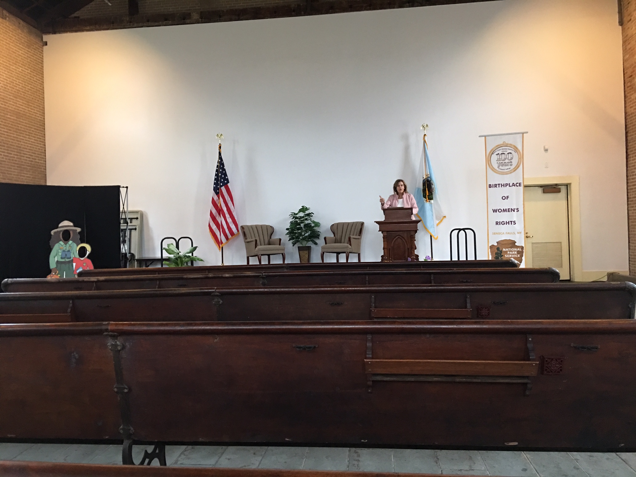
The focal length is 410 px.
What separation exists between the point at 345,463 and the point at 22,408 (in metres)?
1.34

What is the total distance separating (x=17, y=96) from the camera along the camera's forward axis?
745 centimetres

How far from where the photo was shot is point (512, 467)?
1.79m

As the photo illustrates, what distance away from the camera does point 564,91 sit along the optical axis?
7.03 meters

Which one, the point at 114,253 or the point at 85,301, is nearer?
the point at 85,301

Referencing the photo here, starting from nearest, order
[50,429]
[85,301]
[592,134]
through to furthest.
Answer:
1. [50,429]
2. [85,301]
3. [592,134]

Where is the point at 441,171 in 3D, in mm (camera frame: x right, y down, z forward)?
(2217, -1212, 7293)

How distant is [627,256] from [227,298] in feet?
23.9

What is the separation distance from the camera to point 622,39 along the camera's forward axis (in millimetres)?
6895

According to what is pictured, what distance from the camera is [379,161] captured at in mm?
7465

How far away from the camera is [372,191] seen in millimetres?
7465

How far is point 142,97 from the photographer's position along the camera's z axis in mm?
7945

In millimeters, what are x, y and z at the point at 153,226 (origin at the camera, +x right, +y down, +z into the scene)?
(-3186, -235, 7832)

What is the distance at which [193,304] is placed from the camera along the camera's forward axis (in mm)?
2496

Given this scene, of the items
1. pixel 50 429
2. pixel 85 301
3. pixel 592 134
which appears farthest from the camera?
pixel 592 134

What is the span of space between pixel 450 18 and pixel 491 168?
117 inches

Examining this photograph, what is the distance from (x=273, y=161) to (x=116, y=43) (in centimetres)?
395

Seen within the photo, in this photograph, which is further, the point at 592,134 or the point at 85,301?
the point at 592,134

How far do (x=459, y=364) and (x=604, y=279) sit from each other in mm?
7125

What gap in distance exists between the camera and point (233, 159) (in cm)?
778

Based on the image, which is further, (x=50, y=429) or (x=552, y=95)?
(x=552, y=95)

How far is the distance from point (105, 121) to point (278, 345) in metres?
8.16

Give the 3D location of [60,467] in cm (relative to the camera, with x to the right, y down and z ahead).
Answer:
(-51, 45, 79)
